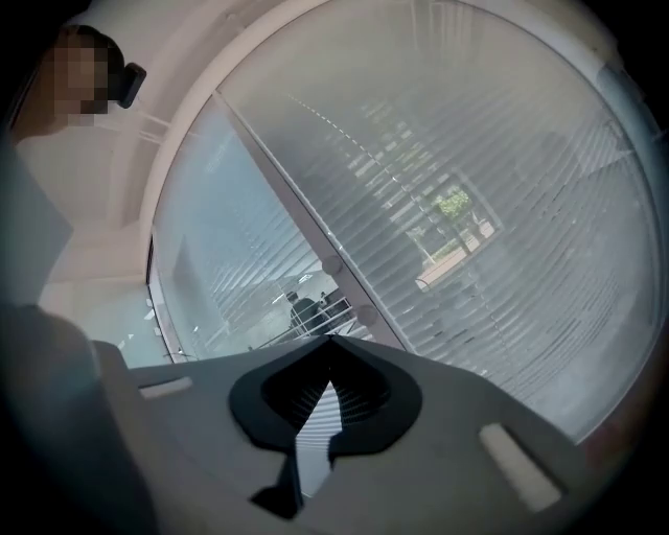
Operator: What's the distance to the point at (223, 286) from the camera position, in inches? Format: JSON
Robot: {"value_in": 15.5}
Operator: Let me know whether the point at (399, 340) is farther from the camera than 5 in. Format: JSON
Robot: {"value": true}
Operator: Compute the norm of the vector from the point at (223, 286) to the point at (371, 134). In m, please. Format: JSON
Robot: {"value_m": 0.505}
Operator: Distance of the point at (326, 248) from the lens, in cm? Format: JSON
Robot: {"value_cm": 25.1}
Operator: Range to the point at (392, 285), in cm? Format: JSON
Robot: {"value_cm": 22.3}
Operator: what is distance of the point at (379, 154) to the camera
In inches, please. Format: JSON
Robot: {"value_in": 8.4}
